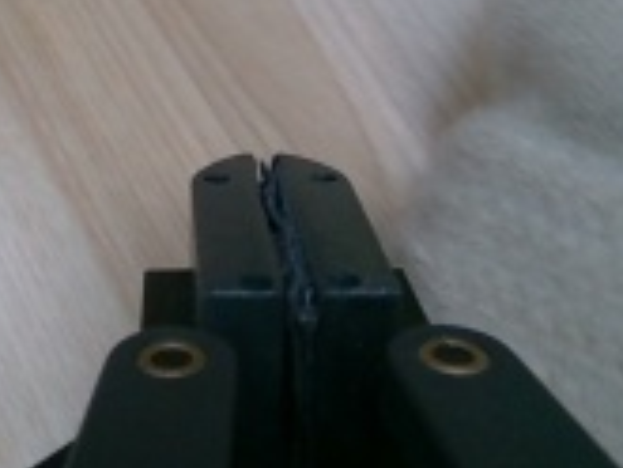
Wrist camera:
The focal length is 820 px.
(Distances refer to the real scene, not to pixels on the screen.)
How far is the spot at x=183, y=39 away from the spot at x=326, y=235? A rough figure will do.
6 cm.

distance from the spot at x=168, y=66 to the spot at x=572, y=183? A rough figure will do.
6 cm.

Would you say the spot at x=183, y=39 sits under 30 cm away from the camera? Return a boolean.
True

